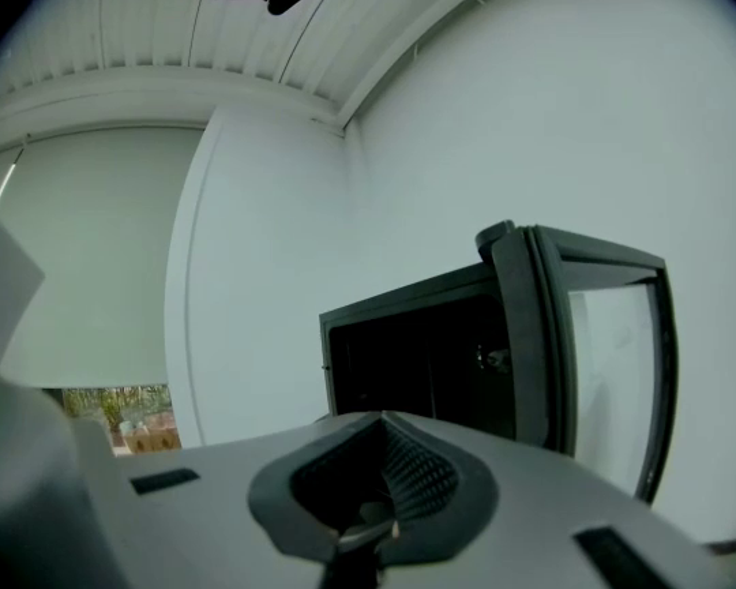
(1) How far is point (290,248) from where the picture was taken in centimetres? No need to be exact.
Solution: 107 centimetres.
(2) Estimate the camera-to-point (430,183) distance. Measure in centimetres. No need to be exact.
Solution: 89 centimetres.
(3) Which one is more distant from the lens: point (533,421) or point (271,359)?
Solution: Point (271,359).
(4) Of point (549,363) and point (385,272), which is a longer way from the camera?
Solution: Point (385,272).
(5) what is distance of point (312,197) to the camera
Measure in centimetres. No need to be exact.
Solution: 122 centimetres.
